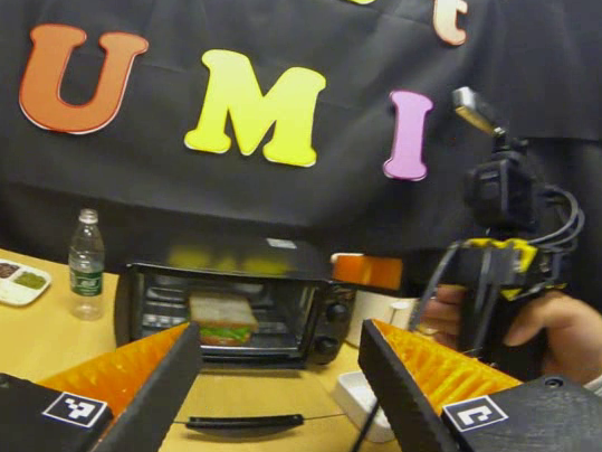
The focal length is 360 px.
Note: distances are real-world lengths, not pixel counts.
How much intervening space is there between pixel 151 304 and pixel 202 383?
0.182 meters

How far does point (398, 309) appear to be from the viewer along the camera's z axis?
58.8cm

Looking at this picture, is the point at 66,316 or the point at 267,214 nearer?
the point at 66,316

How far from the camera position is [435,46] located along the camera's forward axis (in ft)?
3.059

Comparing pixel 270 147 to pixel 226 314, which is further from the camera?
pixel 270 147

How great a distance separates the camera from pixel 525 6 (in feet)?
2.976

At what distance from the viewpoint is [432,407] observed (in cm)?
8.5

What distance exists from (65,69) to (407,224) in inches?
40.15

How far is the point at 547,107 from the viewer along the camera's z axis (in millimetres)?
931

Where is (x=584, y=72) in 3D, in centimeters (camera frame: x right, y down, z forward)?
(98.2, -52.9, 81.3)

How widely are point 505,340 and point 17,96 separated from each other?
94.5cm

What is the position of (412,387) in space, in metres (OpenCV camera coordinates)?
(0.035, 0.059, 0.098)

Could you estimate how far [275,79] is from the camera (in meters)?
0.817

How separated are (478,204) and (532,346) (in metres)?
0.122

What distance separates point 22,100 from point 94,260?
1.599ft

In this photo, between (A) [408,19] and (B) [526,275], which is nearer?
(B) [526,275]

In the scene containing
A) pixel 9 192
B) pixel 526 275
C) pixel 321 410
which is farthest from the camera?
pixel 9 192

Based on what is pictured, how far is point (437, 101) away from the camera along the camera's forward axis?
3.092 feet

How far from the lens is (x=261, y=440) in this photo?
0.350 metres

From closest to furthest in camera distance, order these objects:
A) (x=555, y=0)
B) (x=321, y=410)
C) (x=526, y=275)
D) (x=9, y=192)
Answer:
1. (x=526, y=275)
2. (x=321, y=410)
3. (x=9, y=192)
4. (x=555, y=0)

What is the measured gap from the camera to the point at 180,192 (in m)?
0.780

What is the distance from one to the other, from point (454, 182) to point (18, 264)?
1178 millimetres

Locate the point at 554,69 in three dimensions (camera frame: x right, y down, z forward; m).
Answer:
(0.906, -0.567, 0.901)
